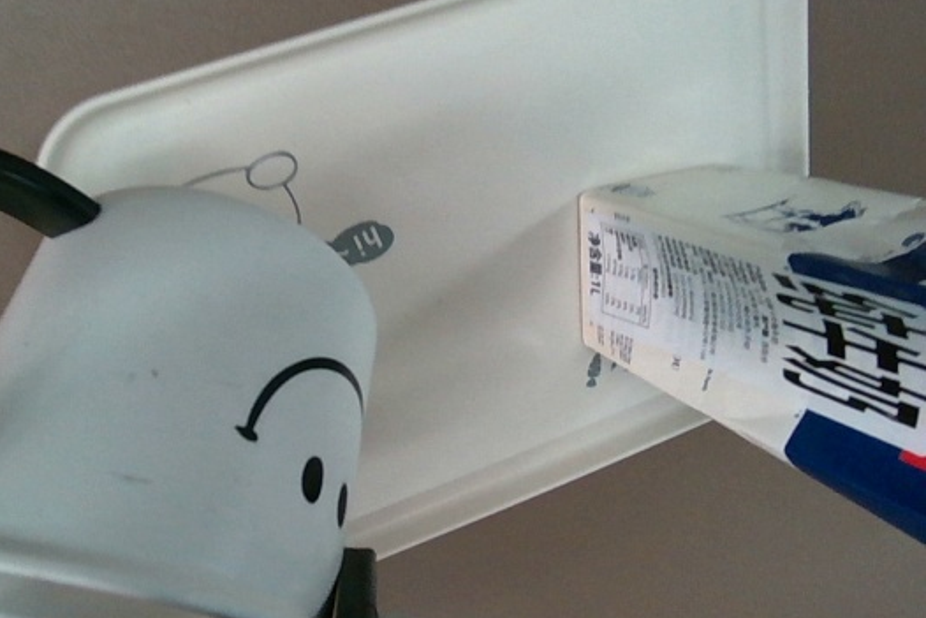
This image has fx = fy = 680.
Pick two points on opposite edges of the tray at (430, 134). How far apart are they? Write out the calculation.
Physical size ≈ 22.1 cm
Opposite edges: (406, 7), (548, 488)
Size in the image = √((548 - 406)² + (488 - 7)²) = 502 px
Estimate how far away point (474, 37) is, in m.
0.254
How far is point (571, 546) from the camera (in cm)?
35.6
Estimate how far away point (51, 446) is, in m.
0.103
